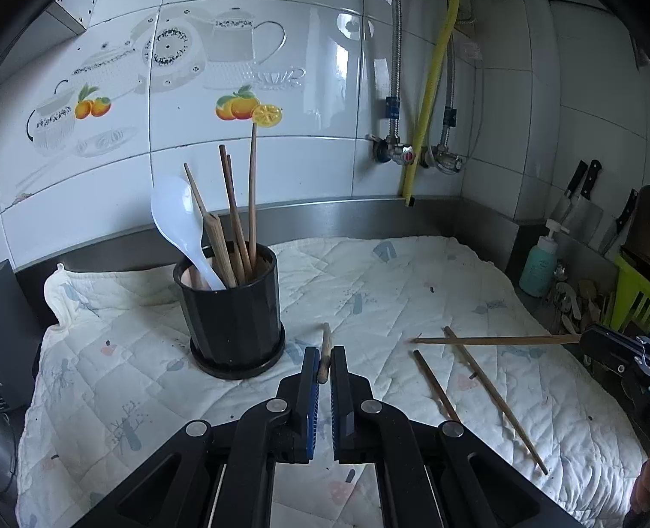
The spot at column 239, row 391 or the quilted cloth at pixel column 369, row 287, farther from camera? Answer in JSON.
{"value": "quilted cloth at pixel column 369, row 287"}

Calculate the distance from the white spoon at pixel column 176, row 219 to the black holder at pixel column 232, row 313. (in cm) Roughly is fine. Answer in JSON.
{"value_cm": 12}

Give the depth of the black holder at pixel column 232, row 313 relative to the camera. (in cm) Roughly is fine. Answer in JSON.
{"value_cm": 22}

